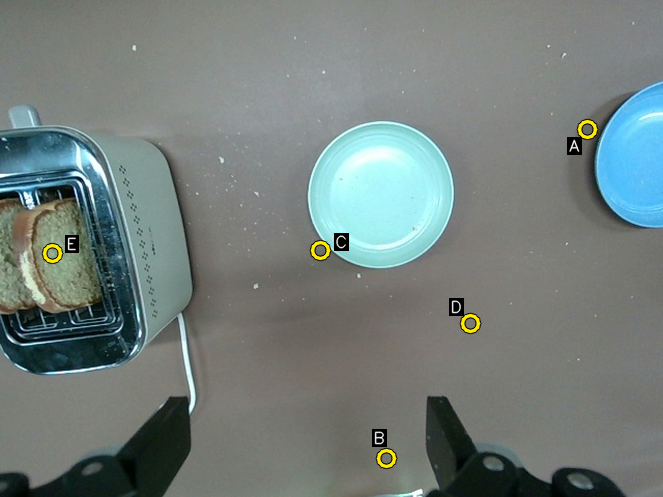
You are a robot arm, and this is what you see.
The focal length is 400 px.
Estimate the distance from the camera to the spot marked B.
approximately 66.0 cm
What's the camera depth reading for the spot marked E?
approximately 36.8 cm
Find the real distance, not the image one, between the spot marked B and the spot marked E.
approximately 56.7 cm
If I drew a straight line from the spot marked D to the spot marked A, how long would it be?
approximately 32.3 cm
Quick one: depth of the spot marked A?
approximately 56.0 cm
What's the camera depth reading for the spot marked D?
approximately 61.5 cm
